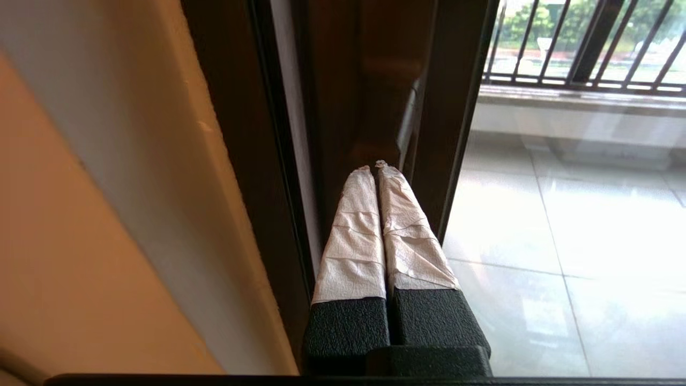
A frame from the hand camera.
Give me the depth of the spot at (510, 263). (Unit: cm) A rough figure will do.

Approximately 142 centimeters.

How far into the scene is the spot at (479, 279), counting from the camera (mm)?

I'd say 1368 millimeters.

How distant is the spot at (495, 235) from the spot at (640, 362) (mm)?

I get 622 millimeters.

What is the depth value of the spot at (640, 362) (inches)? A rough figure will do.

Close to 44 inches.

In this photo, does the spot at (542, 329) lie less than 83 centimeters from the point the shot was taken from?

No.

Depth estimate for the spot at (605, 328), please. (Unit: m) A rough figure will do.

It's 1.20 meters away.

